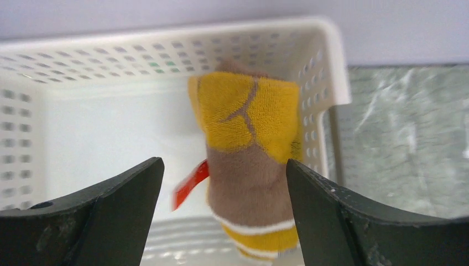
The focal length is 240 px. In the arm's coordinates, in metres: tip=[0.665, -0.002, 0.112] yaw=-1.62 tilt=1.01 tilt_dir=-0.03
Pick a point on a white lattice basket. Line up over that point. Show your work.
White lattice basket: at (166, 44)
Where the gripper would land: (226, 162)
Gap right in the image ≈ -0.046 m
Gap up in the image ≈ 0.088 m
Image right, in the arm's axes = (cos(yaw), sin(yaw)) = (cos(-1.62), sin(-1.62)) = (-0.049, -0.999)
Image up, in the arm's axes = (-sin(yaw), cos(yaw)) = (0.999, -0.049)
Move = gap right * image right + gap up * image up = -0.046 * (-0.049, -0.999) + 0.088 * (0.999, -0.049) = (0.090, 0.042) m
New position = tip + move = (0.665, -0.002) + (0.090, 0.042) = (0.755, 0.040) m
Length of the move = sqrt(0.090^2 + 0.042^2) = 0.099 m
Already lined up (within 0.02 m)? 0.099 >= 0.02, so no
